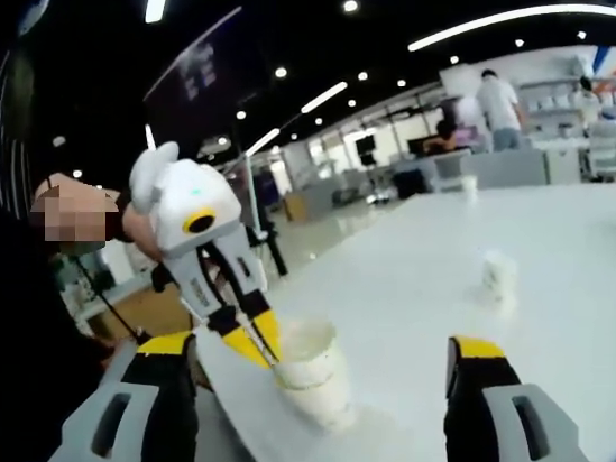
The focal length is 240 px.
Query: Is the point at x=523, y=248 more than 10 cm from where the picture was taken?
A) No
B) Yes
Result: B
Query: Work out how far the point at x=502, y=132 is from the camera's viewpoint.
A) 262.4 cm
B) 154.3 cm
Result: B
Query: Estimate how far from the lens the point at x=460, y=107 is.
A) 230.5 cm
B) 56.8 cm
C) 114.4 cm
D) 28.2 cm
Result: A
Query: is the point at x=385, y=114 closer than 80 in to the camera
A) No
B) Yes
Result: A
